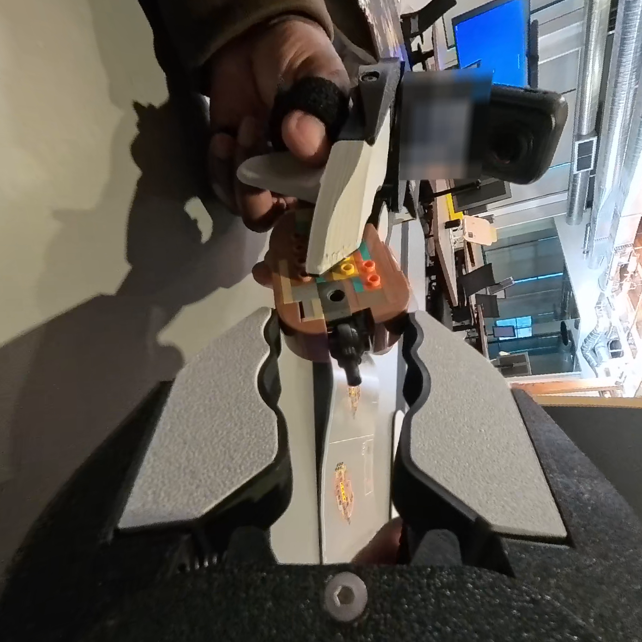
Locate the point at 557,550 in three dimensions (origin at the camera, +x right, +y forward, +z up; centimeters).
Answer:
(3.8, 5.6, -3.7)

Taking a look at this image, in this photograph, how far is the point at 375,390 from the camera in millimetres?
408

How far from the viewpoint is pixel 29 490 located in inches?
5.19

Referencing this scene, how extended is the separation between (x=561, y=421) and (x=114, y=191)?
601 mm

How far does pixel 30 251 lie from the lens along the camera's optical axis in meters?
0.146

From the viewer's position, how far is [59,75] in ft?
0.552

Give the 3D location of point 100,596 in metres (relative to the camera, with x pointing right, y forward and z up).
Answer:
(-0.031, 0.053, -0.039)

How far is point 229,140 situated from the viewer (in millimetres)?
216

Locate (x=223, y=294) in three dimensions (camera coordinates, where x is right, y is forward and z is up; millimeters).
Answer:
(-59, 235, 15)

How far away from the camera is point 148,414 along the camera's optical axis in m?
0.084

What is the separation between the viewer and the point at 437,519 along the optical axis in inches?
2.61

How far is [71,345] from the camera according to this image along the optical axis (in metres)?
0.153

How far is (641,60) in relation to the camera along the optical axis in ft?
13.072

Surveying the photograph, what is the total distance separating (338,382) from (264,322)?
0.212 meters
